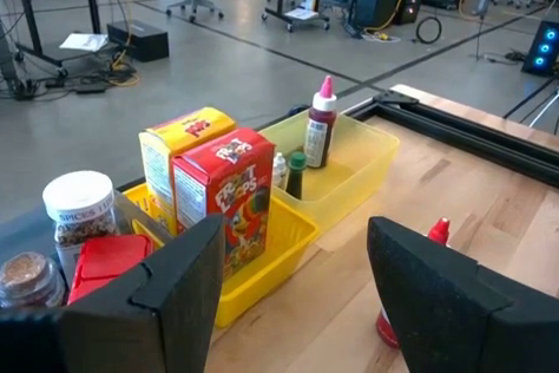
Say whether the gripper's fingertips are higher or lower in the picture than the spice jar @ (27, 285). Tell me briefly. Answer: In the picture, the gripper's fingertips appear higher than the spice jar @ (27, 285).
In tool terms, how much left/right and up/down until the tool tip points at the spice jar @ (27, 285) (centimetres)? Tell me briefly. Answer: 16.7 cm left and 10.6 cm down, roughly.
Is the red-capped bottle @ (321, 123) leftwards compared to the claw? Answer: no
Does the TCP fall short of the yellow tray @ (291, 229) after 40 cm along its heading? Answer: no
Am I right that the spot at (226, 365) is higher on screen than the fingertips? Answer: No.
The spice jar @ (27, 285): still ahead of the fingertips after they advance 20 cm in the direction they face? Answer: no
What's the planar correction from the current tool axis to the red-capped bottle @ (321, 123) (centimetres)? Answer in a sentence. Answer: You'd move 6.0 cm right and 5.7 cm down.
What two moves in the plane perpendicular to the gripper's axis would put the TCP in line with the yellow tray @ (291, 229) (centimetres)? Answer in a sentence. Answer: Move 1.5 cm right and 11.7 cm down.
